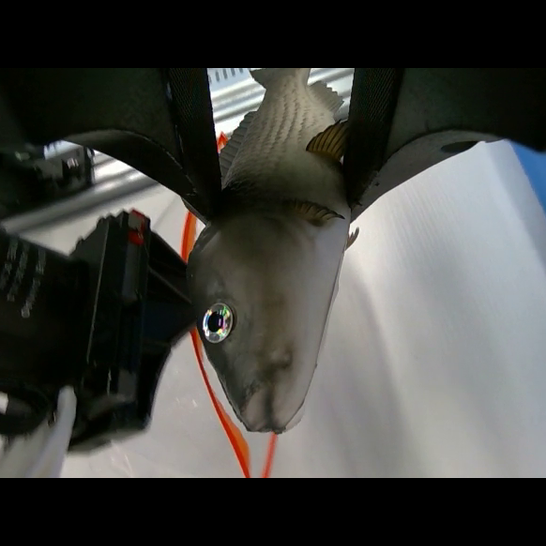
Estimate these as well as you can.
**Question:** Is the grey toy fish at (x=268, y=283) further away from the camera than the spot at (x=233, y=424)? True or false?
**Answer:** false

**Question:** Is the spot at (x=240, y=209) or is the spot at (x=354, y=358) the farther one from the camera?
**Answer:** the spot at (x=354, y=358)

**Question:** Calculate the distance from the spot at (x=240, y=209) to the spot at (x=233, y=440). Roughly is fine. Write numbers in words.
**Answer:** three hundred eight millimetres

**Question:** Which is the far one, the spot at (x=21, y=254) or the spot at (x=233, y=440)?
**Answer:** the spot at (x=233, y=440)

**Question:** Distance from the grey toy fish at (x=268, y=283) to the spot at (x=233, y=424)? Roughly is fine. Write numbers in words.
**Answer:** three hundred six millimetres

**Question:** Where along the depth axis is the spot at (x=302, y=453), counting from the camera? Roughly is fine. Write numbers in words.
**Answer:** three hundred forty-five millimetres

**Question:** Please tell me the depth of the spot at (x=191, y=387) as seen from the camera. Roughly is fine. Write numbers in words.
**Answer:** three hundred eighty-six millimetres

